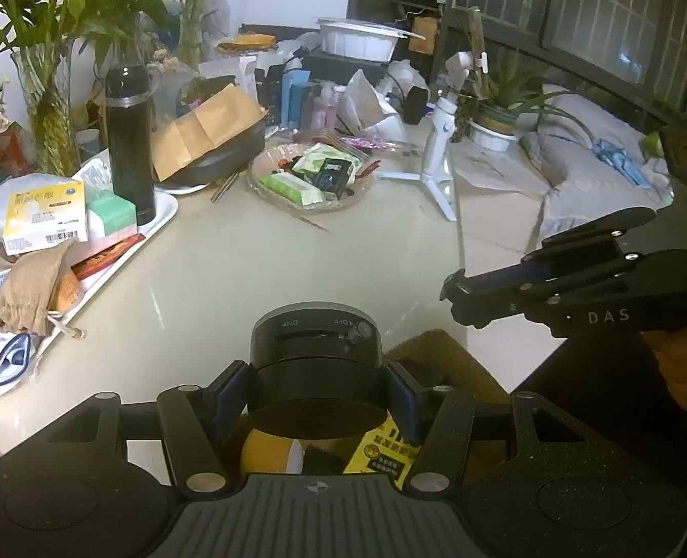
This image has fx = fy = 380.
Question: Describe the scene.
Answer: A gripper holds a short black cylindrical object above an open box at the edge of a cluttered table. On the table are a tray of packages, a tall dark bottle, a basket of small packets and a white tripod-like stand. Green plants and a window with bars are in the background.

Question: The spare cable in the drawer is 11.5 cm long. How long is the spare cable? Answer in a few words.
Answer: 11.5 cm

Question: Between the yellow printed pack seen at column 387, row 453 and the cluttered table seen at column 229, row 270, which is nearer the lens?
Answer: the yellow printed pack

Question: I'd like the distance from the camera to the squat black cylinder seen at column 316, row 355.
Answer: 12.6 centimetres

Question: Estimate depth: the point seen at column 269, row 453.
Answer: 22.9 centimetres

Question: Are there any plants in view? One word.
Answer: Yes

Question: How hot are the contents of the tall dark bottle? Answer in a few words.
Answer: Can't tell from the photo.

